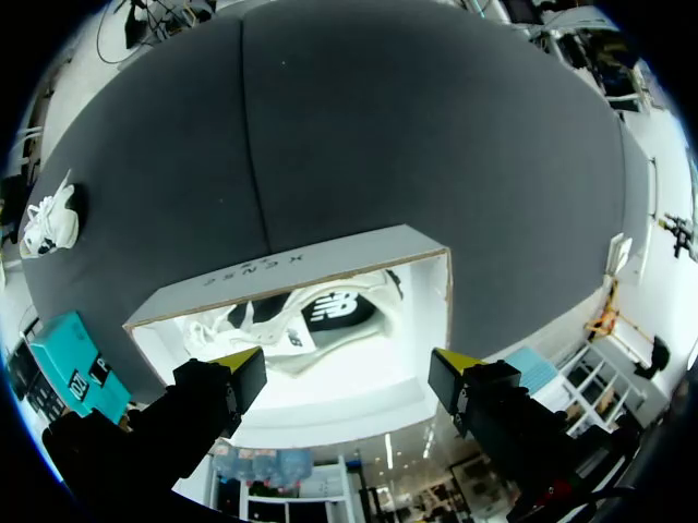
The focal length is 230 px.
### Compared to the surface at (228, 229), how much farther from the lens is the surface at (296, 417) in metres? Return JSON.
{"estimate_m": 0.099}

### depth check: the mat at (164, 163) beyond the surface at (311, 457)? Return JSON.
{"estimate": false}

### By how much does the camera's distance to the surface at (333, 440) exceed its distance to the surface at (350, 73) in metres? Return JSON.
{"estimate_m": 0.099}

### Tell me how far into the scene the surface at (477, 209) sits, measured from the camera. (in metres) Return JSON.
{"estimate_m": 0.286}

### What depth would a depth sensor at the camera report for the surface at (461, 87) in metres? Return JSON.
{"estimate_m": 0.218}

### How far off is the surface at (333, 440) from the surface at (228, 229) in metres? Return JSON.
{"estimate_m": 0.356}

